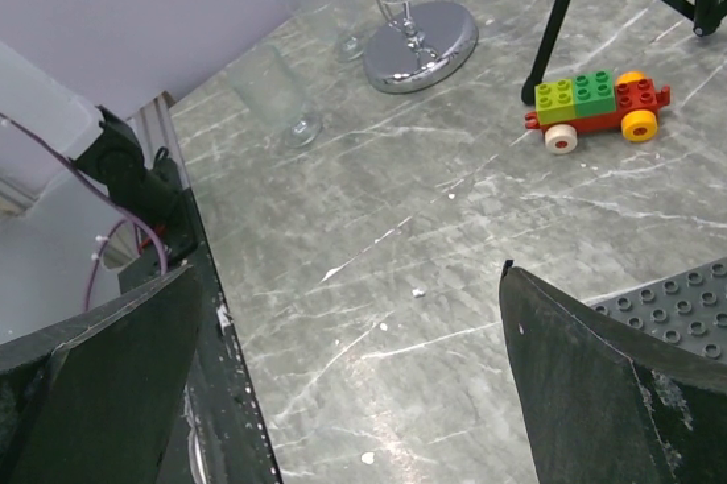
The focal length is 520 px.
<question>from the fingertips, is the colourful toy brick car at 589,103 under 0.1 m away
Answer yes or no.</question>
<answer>No</answer>
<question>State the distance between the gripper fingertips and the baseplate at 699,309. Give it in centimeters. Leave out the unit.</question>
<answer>29.7</answer>
